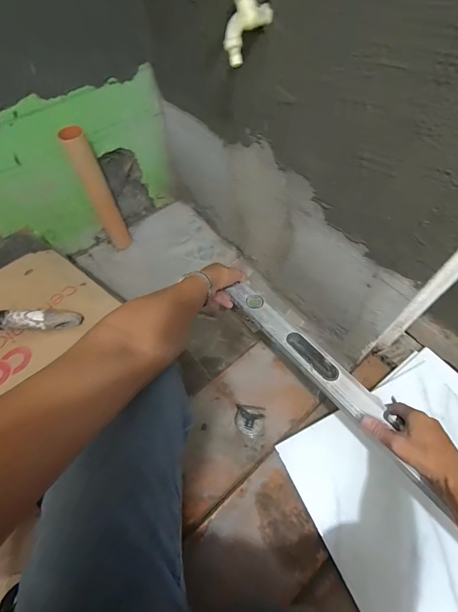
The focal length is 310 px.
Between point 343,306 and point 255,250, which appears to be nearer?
point 343,306

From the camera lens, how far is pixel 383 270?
1.683 feet

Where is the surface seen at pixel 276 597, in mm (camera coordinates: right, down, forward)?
(76, 472, 504)

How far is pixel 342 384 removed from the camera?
518 mm

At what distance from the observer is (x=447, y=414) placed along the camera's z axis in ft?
2.083

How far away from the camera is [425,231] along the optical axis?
0.421 m

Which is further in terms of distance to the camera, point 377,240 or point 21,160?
point 21,160

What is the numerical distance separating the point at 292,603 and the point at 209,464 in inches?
10.29

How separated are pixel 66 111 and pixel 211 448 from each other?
0.803 meters

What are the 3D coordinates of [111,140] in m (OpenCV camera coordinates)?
(-0.299, -0.423, 0.793)

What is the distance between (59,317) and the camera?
1.667 feet

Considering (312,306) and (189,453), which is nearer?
(189,453)

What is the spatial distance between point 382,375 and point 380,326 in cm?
17.1

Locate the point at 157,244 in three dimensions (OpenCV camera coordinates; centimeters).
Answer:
(-22.6, -19.5, 98.0)

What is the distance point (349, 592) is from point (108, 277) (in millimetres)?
914

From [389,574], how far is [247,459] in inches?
11.86

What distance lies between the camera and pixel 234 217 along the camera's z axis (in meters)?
0.819

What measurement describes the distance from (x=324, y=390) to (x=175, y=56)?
707 mm

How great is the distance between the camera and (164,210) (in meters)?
1.006

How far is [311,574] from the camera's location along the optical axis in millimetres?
555

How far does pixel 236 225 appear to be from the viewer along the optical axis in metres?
0.831

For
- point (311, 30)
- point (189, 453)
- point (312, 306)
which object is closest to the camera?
point (311, 30)

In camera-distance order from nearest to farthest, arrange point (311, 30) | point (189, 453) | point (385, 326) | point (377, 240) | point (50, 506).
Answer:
point (50, 506), point (311, 30), point (377, 240), point (385, 326), point (189, 453)
